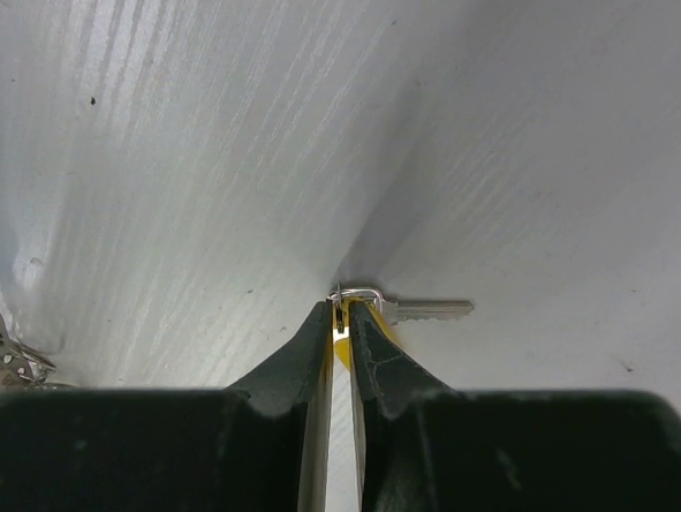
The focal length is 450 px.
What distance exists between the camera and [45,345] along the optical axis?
16.6 centimetres

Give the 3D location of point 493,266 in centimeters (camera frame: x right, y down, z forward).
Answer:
(5.2, 0.4, 15.2)

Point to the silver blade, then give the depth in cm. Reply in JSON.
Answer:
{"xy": [433, 309], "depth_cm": 16.2}

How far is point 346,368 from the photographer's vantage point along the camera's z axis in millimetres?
177

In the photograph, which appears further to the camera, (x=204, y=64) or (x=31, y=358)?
(x=31, y=358)

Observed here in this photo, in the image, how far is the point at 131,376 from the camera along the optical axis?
0.18 meters

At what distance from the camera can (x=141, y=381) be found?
0.18 meters

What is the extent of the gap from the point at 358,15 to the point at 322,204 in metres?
0.05

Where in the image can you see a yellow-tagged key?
[342,352]

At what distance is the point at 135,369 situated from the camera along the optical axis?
0.17 m

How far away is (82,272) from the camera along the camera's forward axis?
5.82 inches

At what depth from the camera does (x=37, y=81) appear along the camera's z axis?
0.376ft

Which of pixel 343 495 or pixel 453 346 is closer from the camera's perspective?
pixel 453 346

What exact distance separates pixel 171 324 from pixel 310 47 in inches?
4.16

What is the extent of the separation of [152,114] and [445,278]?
103 millimetres

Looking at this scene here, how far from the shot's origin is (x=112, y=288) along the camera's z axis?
0.15 meters

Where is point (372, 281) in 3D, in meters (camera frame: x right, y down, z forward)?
(0.011, 0.009, 0.154)

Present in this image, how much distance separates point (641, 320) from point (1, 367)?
239 mm
